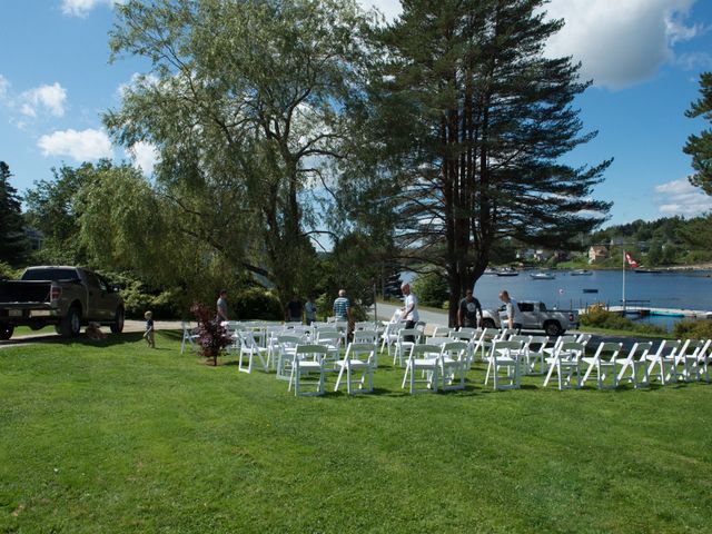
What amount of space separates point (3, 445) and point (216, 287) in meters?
14.5

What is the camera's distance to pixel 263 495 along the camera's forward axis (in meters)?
5.17

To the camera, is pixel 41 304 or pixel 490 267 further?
pixel 490 267

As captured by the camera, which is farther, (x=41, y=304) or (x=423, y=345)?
(x=41, y=304)

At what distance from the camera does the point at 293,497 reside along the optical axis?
515 centimetres

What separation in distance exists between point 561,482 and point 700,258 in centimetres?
3282

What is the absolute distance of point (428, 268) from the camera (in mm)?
26234

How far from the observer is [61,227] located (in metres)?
47.8

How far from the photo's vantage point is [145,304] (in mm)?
27641

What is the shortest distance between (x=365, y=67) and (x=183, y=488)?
17.6 metres

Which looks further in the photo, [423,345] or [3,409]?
[423,345]

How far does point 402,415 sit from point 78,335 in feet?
38.1

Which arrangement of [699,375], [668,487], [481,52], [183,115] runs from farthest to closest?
[481,52]
[183,115]
[699,375]
[668,487]

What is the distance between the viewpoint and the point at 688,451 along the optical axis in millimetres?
6863

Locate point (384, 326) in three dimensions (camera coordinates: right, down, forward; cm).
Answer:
(82, 172, 1805)

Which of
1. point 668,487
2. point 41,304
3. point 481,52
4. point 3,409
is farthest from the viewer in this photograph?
point 481,52

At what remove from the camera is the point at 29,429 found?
6680 mm

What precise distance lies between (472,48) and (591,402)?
1563 centimetres

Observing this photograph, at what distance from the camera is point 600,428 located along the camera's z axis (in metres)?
7.64

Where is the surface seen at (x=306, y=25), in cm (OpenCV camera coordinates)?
(-155, -758, 1959)

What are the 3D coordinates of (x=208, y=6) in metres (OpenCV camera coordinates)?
(-4.53, -8.02, 19.22)

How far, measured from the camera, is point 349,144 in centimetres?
2023

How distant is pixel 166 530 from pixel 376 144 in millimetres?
16800
